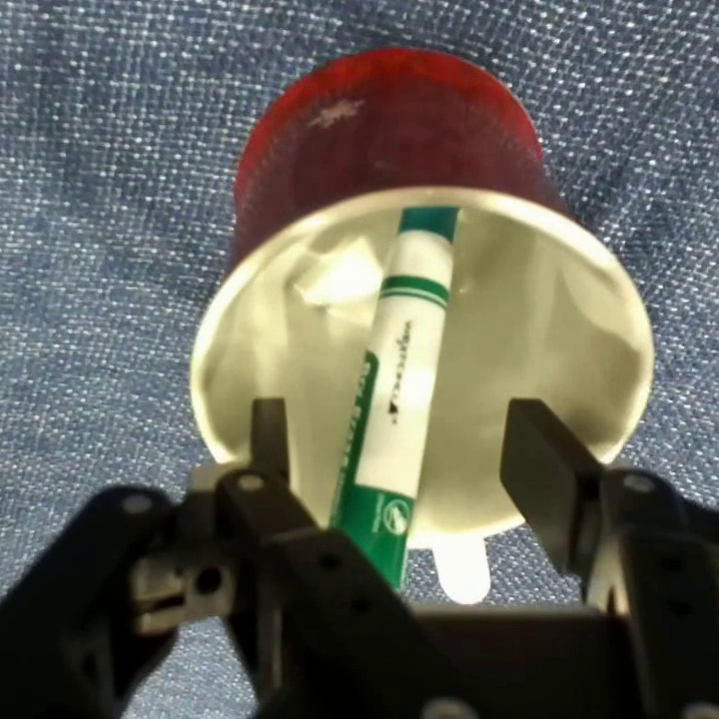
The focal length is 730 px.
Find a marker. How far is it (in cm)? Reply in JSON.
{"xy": [407, 368], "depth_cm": 16.0}
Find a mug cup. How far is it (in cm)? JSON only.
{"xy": [385, 141], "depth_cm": 15.3}
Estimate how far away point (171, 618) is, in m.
0.12
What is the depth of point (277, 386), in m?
0.19
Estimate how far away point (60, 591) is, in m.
0.10
